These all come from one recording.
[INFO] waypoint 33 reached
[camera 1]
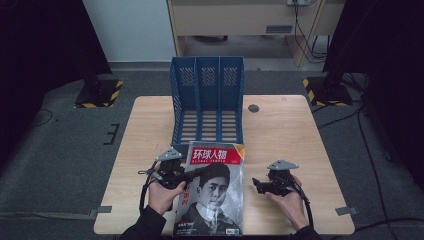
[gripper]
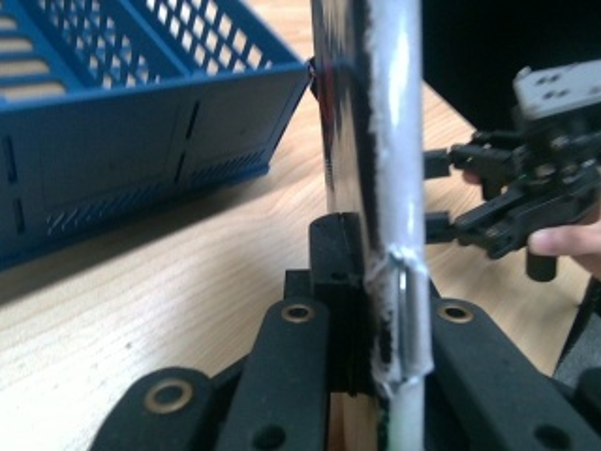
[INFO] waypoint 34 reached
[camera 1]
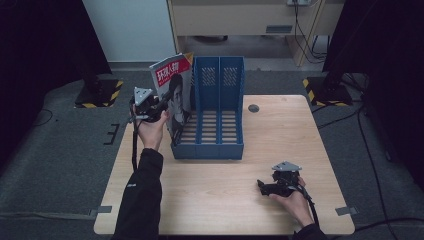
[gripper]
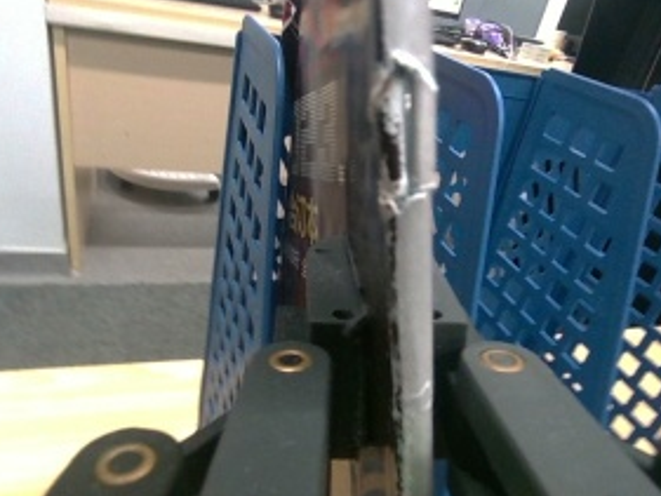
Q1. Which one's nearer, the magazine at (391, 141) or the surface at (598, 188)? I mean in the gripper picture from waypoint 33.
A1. the magazine at (391, 141)

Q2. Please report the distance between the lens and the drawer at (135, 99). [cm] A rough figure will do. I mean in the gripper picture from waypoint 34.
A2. roughly 127 cm

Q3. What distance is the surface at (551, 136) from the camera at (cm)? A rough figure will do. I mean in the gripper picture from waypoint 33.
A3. roughly 25 cm

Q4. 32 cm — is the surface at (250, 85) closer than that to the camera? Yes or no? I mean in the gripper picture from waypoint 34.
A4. yes

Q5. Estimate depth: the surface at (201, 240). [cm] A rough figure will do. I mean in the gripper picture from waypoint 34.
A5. roughly 170 cm

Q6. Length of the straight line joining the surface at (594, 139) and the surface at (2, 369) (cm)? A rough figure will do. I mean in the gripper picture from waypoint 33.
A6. roughly 33 cm

